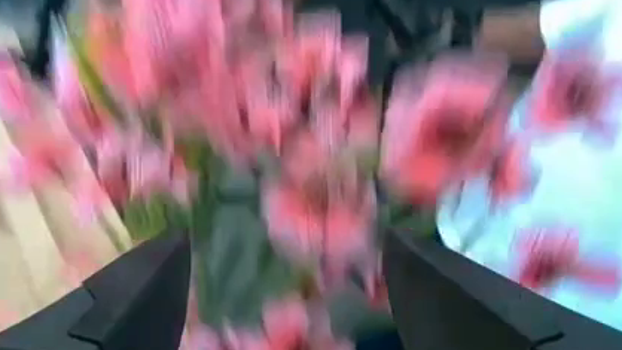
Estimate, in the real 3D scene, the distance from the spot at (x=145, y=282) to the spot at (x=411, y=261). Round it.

5 cm

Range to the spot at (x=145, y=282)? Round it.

7 cm

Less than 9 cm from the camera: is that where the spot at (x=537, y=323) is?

Yes

